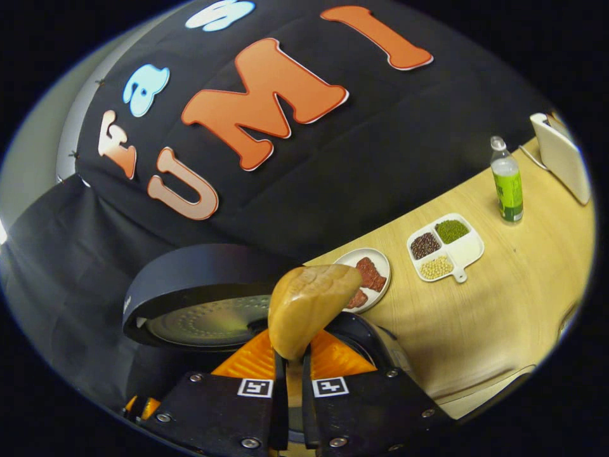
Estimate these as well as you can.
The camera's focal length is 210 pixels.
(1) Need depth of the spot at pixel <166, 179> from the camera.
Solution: It's roughly 55.3 centimetres from the lens.
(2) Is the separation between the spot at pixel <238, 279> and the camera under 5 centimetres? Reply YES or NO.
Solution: NO
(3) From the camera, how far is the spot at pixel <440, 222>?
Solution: Depth: 42.1 centimetres.
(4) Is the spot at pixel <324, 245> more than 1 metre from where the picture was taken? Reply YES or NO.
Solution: NO
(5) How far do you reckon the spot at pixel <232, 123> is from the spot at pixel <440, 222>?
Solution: I'd say 59.3 centimetres.
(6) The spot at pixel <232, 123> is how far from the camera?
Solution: Close to 43.8 centimetres.
